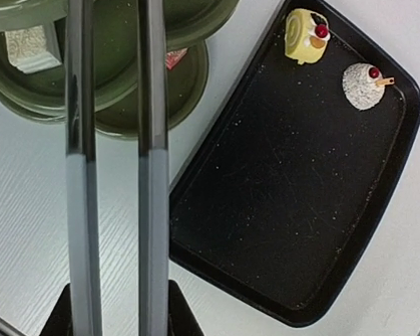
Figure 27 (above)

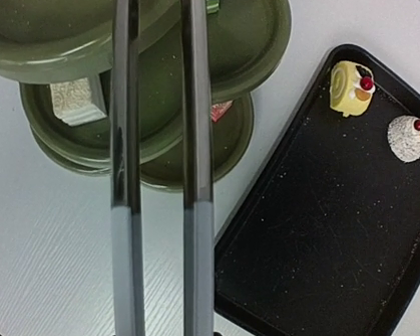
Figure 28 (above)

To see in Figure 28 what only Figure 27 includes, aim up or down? Down.
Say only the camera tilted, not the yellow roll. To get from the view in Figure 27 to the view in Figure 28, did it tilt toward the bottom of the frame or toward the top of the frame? Toward the top of the frame.
